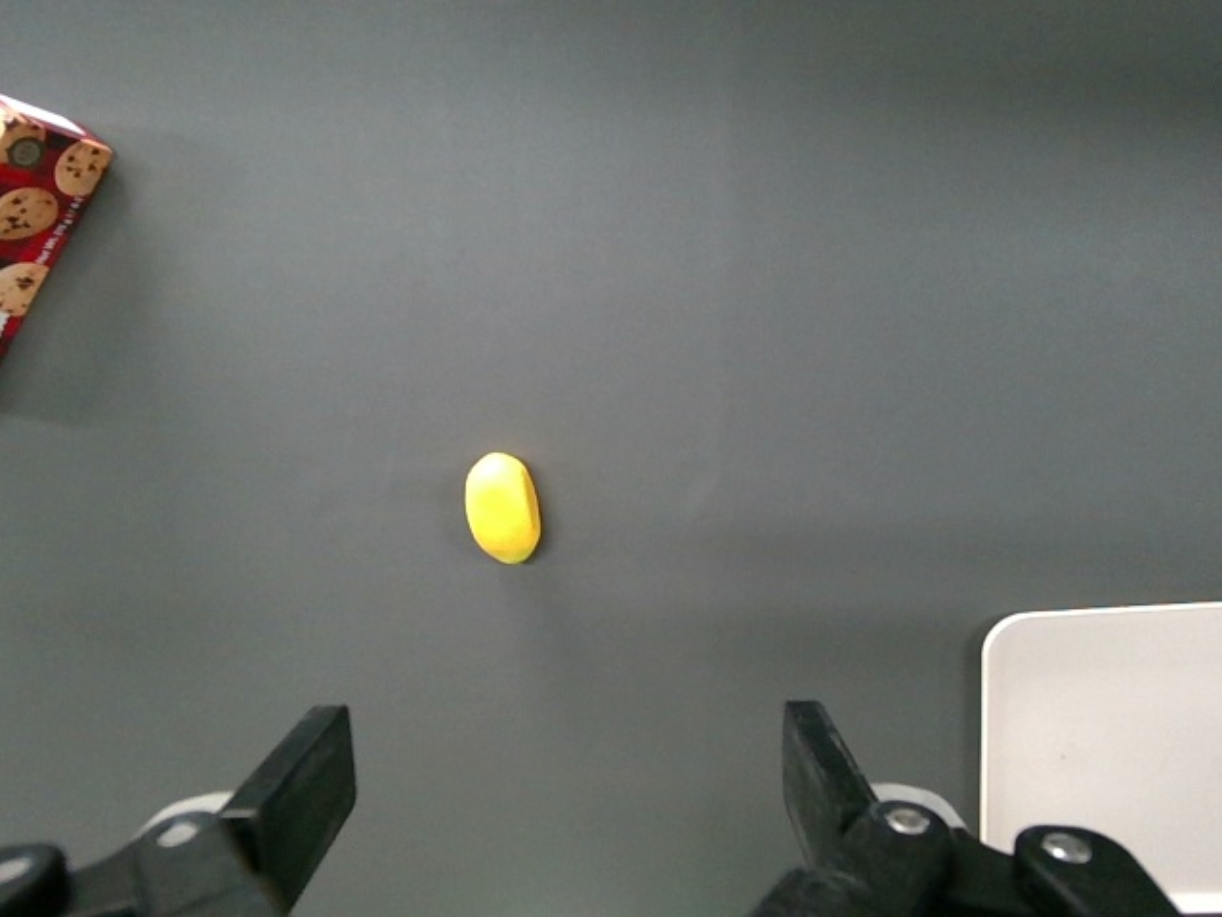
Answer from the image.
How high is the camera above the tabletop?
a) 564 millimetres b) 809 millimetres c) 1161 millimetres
a
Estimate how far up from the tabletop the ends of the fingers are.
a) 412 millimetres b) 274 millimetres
a
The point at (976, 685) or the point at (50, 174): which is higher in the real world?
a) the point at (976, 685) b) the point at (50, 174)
b
